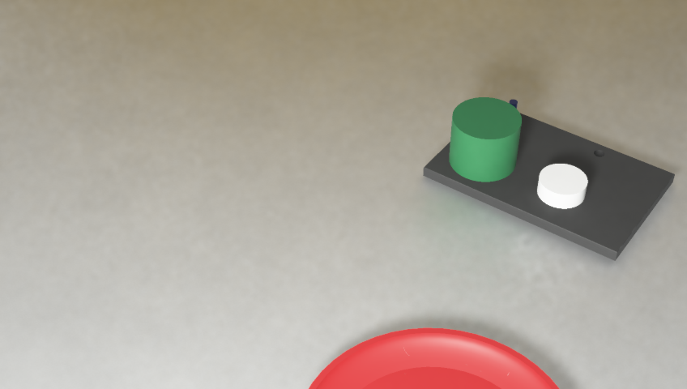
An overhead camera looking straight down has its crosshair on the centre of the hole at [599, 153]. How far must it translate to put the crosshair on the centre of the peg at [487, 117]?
9 centimeters

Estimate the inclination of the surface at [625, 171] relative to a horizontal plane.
0 deg

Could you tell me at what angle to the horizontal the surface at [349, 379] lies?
29 deg

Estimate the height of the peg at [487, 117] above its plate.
4 centimeters

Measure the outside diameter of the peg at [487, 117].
5 centimeters

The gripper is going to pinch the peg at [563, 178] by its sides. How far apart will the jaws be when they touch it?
3 centimeters

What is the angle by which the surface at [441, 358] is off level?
25 deg

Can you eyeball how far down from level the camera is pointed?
42 deg

